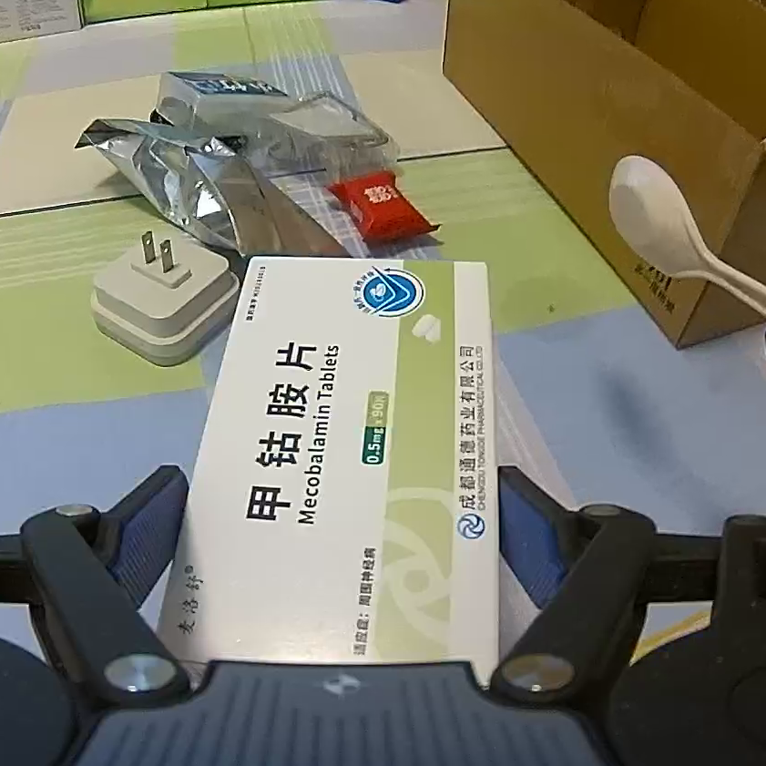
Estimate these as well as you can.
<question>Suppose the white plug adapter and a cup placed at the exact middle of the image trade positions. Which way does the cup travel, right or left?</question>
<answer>left</answer>
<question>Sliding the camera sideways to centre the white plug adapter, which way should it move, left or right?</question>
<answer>left</answer>
